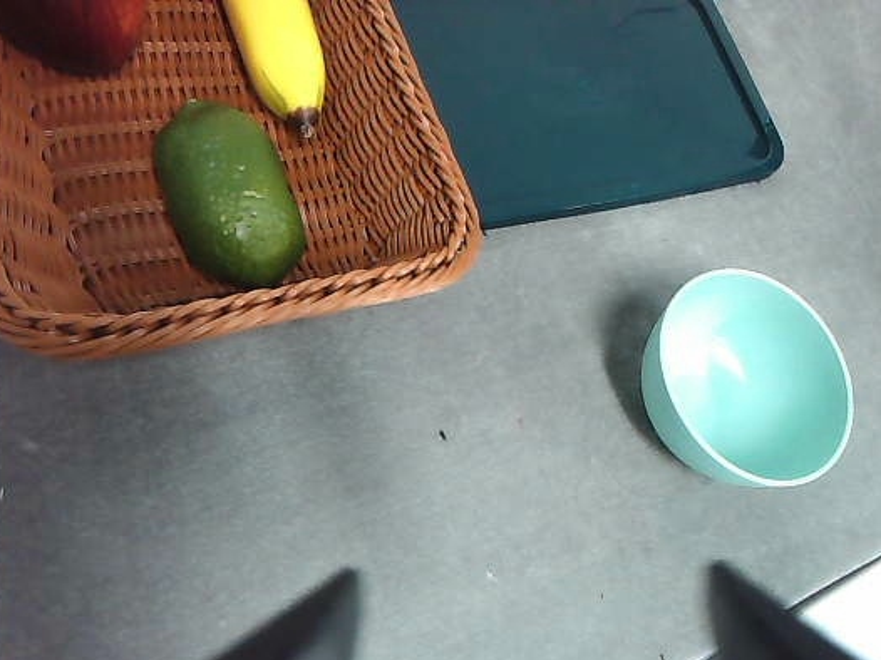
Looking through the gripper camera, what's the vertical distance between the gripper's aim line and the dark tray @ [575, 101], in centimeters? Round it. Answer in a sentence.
Nudge it 8 cm up.
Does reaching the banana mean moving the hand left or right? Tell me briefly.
Going by the photo, left.
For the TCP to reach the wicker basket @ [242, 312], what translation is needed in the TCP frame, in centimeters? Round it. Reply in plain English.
Estimate: 11 cm to the left, 0 cm up and 18 cm forward.
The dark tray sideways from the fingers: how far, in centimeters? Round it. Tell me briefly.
Around 2 cm to the right.
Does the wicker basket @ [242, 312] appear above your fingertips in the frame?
Yes.
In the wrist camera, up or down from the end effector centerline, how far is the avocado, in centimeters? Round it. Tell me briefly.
Roughly 4 cm up.
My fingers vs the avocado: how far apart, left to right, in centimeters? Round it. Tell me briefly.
12 cm to the left, more or less.
